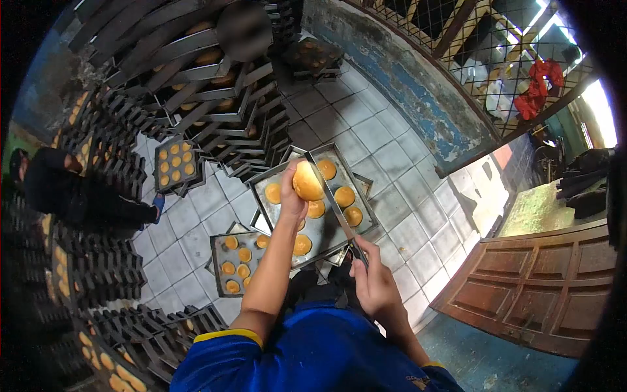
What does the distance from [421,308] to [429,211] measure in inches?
33.01

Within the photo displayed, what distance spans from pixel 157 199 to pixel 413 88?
7.636 feet

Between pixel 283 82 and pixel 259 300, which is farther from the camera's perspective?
pixel 283 82

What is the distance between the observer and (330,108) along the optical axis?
1.72 m

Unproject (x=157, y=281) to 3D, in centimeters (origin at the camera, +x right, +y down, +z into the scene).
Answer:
(-134.4, 71.5, 127.2)

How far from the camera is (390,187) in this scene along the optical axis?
1572mm

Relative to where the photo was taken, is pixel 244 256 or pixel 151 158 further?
pixel 151 158

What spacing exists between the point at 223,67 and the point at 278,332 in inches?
25.44

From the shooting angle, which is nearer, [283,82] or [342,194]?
[342,194]

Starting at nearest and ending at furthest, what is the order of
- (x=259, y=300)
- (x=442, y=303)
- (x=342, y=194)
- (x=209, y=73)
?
(x=259, y=300)
(x=209, y=73)
(x=342, y=194)
(x=442, y=303)

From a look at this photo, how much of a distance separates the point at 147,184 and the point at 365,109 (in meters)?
2.16

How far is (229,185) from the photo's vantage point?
151.2cm

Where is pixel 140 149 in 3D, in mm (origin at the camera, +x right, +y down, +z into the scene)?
(-1778, -505, 1479)

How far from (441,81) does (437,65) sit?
12.0cm

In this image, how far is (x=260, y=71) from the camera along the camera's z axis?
62.2 centimetres

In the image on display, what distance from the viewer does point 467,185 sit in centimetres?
159.6

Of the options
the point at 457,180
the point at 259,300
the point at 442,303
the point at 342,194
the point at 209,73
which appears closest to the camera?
the point at 259,300

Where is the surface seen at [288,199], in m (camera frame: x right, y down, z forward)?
(-0.051, 0.002, 0.418)

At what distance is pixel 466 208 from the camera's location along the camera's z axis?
1540mm

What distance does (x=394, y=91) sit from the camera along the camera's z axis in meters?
1.50

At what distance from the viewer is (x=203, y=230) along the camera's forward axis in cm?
143.1

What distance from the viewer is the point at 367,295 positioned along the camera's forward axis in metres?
0.31

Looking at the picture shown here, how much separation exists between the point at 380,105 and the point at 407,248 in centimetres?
130.6
